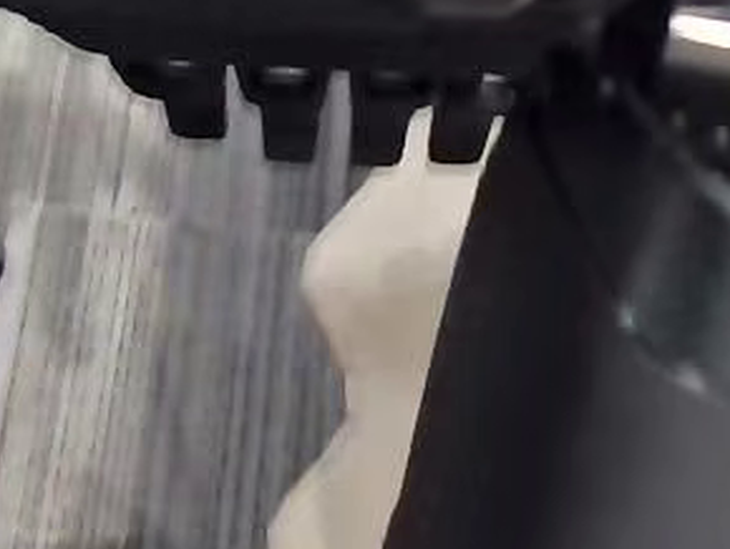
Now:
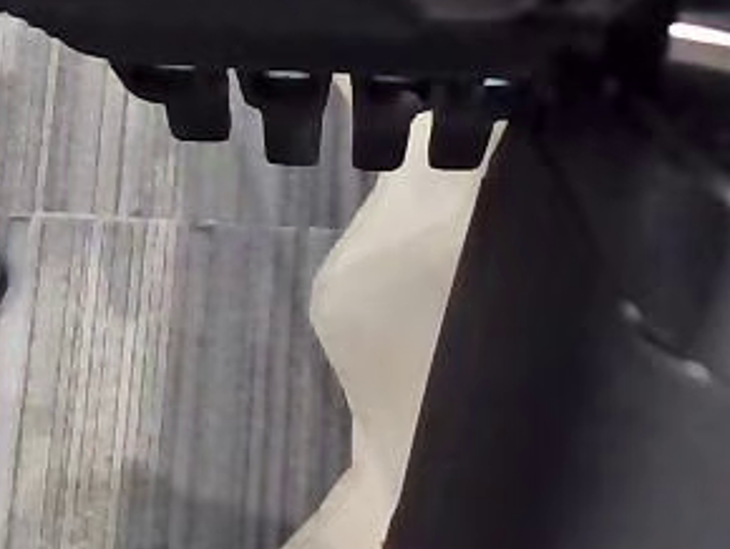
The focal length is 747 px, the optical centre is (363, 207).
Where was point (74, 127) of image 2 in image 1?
[77, 124]
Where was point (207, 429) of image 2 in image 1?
[188, 423]
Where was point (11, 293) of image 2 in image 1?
[6, 281]
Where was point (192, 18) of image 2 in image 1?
on the gripper
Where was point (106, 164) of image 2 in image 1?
[106, 163]
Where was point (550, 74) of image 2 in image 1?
on the gripper
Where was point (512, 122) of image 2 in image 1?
on the gripper
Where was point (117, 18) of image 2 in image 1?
on the gripper
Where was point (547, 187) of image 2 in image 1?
on the gripper
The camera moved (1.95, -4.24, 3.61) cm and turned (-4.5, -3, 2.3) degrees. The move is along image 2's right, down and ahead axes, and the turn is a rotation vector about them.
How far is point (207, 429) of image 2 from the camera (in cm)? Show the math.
In image 1: (188, 423)
Lens distortion: small
With the camera's turn undone = (188, 423) rotated by (4.5, 3, -2.3) degrees = (239, 365)
Disparity in y = 365 - 429 = -64 px
Pixels from centre = 365 - 207 = 158 px
Depth = (focal length * move down - pixels from centre * move ahead) / disparity = (747 * (-4.24) - 158 * 3.61) / (-64) = (-3167.28 - 570.38) / (-64) = -3737.66 / (-64) = 58.4 cm
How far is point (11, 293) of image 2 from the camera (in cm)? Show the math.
In image 1: (6, 281)
Lens distortion: small
With the camera's turn undone = (6, 281) rotated by (4.5, 3, -2.3) degrees = (57, 234)
Disparity in y = 234 - 293 = -59 px
Pixels from centre = 234 - 207 = 27 px
Depth = (focal length * move down - pixels from centre * move ahead) / disparity = (747 * (-4.24) - 27 * 3.61) / (-59) = (-3167.28 - 97.47) / (-59) = -3264.75 / (-59) = 55.3 cm
